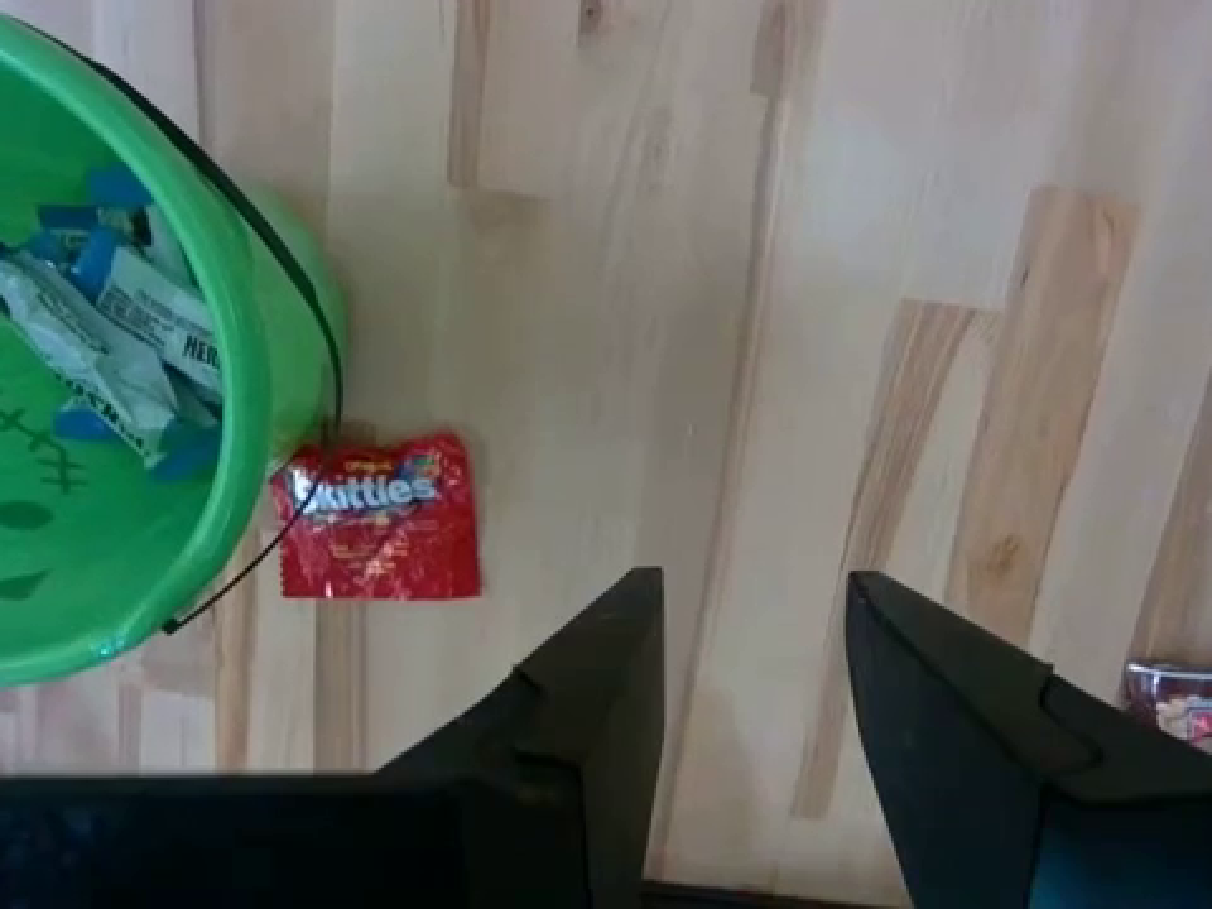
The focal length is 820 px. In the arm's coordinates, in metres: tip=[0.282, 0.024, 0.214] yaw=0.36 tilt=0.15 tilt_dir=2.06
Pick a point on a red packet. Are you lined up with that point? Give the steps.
Red packet: at (377, 516)
Where the gripper would land: (723, 400)
Offset right in the image ≈ -0.140 m
Offset up in the image ≈ -0.046 m
Image right, in the arm's axes = (cos(yaw), sin(yaw)) = (cos(0.36), sin(0.36)) = (0.936, 0.352)
Image up, in the arm's axes = (-sin(yaw), cos(yaw)) = (-0.352, 0.936)
Move = offset right * image right + offset up * image up = -0.140 * (0.936, 0.352) + (-0.046) * (-0.352, 0.936) = (-0.115, -0.092) m
Goal = tip + move = (0.282, 0.024) + (-0.115, -0.092) = (0.167, -0.068) m
Length of the move = sqrt((-0.115)^2 + (-0.092)^2) = 0.147 m
Lined up (within 0.02 m)? 0.147 >= 0.02, so no
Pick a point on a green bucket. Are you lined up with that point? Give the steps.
Green bucket: at (21, 481)
Where the gripper would land: (723, 400)
Offset right in the image ≈ -0.240 m
Offset up in the image ≈ -0.019 m
Image right, in the arm's axes = (cos(yaw), sin(yaw)) = (cos(0.36), sin(0.36)) = (0.936, 0.352)
Image up, in the arm's axes = (-sin(yaw), cos(yaw)) = (-0.352, 0.936)
Move = offset right * image right + offset up * image up = -0.240 * (0.936, 0.352) + (-0.019) * (-0.352, 0.936) = (-0.218, -0.102) m
Goal = tip + move = (0.282, 0.024) + (-0.218, -0.102) = (0.064, -0.078) m
Length of the move = sqrt((-0.218)^2 + (-0.102)^2) = 0.241 m
Lined up (within 0.02 m)? 0.241 >= 0.02, so no
